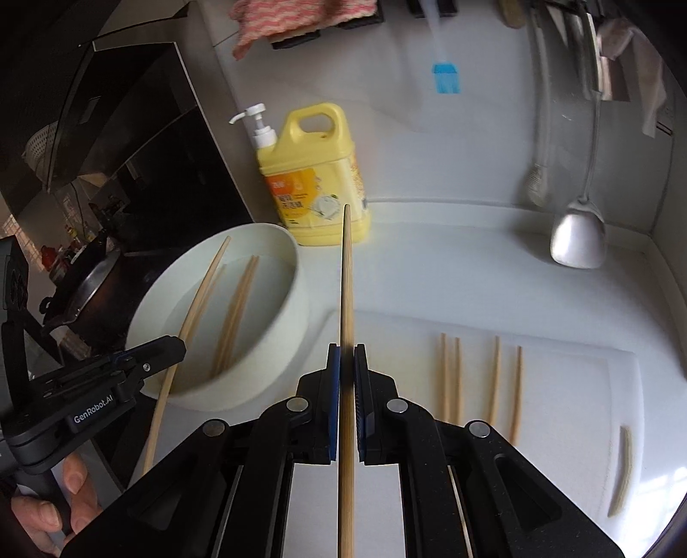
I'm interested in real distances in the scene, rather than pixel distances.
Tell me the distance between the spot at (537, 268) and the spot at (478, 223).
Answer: 121 mm
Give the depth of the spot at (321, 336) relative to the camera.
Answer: 298 mm
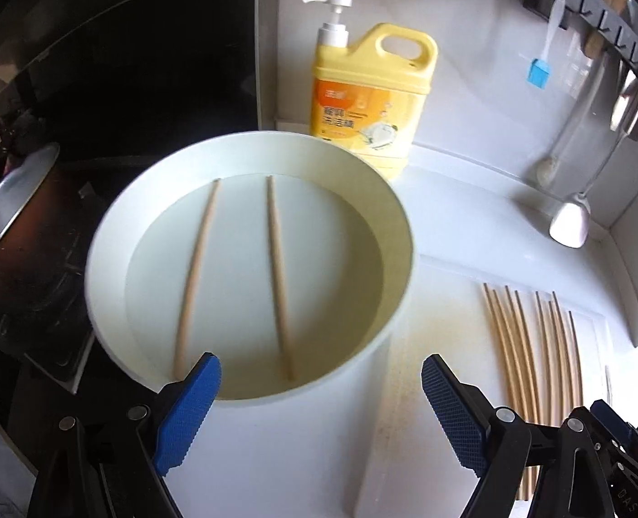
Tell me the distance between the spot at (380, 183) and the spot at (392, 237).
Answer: 55 mm
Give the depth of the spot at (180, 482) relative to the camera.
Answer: 152 mm
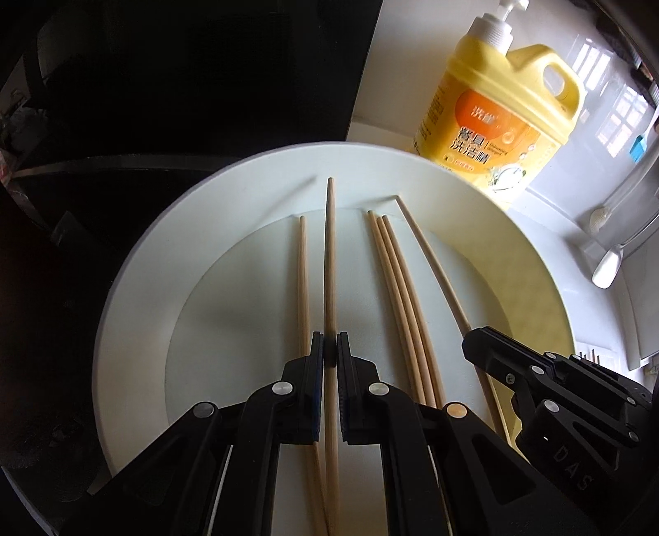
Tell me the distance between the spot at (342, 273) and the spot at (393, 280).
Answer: 36 mm
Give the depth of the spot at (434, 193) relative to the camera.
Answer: 174 mm
